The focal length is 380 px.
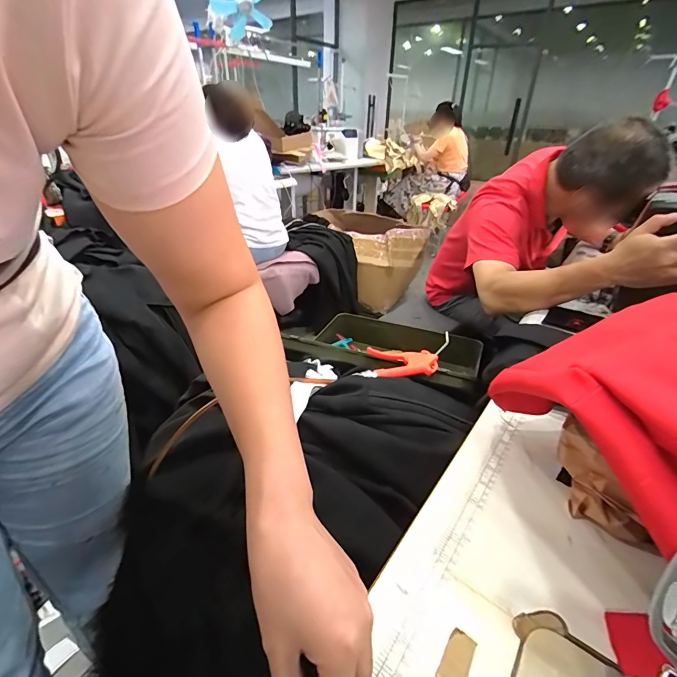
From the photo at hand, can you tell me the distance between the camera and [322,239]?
6.974ft

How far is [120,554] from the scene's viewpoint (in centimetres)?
55.7

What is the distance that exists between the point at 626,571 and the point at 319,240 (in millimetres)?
1960

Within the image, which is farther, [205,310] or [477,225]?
[477,225]

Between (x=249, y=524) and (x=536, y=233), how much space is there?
42.25 inches

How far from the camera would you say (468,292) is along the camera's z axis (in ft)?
4.080

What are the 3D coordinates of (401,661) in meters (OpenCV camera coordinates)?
(0.046, 0.237, 0.279)

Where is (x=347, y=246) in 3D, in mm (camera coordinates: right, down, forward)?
(53, -531, 2190)

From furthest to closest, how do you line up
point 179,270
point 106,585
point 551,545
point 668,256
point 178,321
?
point 178,321, point 668,256, point 106,585, point 551,545, point 179,270

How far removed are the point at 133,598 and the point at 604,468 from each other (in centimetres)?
63.3

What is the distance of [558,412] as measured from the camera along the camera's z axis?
0.528 m

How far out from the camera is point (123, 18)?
0.543 feet

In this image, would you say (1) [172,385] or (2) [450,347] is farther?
(1) [172,385]

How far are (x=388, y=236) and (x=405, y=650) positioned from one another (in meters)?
2.362

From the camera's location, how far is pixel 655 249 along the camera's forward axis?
639mm

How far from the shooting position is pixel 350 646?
0.702 ft

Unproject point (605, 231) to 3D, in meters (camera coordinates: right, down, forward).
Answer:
(0.800, -0.320, 1.138)

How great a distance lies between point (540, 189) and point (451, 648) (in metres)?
0.988

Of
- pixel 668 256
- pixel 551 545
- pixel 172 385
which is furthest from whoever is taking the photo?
pixel 172 385

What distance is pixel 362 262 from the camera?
2433mm

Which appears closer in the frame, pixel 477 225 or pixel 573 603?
pixel 573 603

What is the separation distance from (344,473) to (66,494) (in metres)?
0.352

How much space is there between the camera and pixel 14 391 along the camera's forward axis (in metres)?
0.361
